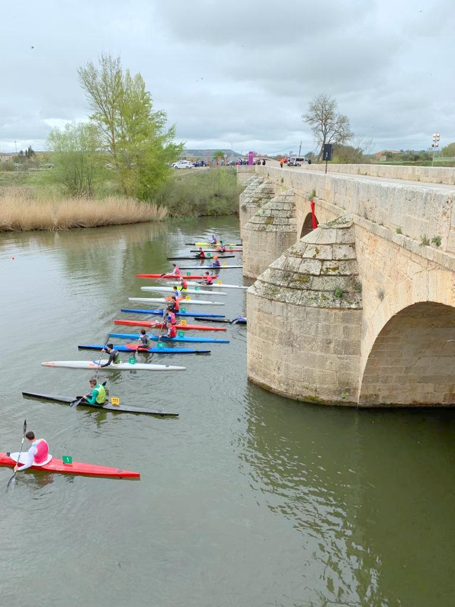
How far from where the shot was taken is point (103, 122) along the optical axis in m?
38.7

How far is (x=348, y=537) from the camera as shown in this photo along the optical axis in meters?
6.98

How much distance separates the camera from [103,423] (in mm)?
10000

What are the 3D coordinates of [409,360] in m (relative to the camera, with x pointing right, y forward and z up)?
(3.63, 9.24, -1.13)

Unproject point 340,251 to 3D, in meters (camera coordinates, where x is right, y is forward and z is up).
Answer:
(2.36, 9.70, 1.10)

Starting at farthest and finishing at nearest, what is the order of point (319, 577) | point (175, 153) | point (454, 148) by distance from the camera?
point (175, 153), point (454, 148), point (319, 577)

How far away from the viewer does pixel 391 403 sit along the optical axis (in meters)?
9.89

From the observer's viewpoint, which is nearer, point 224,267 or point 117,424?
point 117,424

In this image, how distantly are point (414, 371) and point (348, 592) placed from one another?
4734 millimetres

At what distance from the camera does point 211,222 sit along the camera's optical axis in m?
41.8

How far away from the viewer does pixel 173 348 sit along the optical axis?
1361 cm

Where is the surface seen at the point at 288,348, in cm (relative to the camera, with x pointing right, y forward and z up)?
(130, 981, -95)

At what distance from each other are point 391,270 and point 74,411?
743 centimetres

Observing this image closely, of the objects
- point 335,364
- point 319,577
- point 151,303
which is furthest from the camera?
point 151,303

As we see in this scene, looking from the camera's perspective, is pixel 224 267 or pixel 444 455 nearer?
pixel 444 455

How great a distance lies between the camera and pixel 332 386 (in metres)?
9.70

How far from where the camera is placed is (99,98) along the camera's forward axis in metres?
38.4

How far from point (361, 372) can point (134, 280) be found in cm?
1420

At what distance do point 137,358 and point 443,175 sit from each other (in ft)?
32.8

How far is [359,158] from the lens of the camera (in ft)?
129

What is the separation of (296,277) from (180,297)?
883 centimetres

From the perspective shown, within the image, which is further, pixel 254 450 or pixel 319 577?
pixel 254 450

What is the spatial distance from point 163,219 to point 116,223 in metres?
4.71
